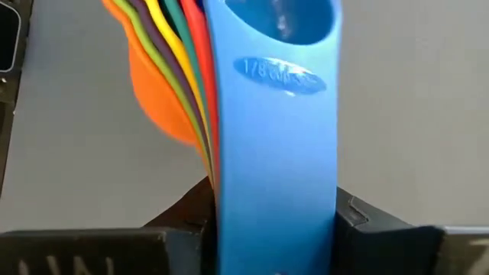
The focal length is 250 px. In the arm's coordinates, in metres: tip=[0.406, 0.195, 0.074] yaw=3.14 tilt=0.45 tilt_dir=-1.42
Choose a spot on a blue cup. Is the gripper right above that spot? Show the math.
Blue cup: pixel (276, 114)
Going straight down, the gripper lands at: (266, 180)
Offset right in the picture ≈ 0.002 m
Offset up in the picture ≈ 0.020 m
Picture right, in the arm's axes = (cos(yaw), sin(yaw)) = (cos(3.14), sin(3.14)) = (-1.000, 0.002)
Picture up, in the arm's axes = (-sin(yaw), cos(yaw)) = (-0.002, -1.000)
Move = offset right × picture right + offset up × picture up = 0.002 × (-1.000, 0.002) + 0.020 × (-0.002, -1.000) = (-0.002, -0.020) m
Target = tip + move = (0.406, 0.195) + (-0.002, -0.020) = (0.404, 0.175) m
Length of the move = √((-0.002)² + (-0.020)²) = 0.02010 m
Lined up (within 0.02 m)? 0.02010 ≥ 0.02, so no
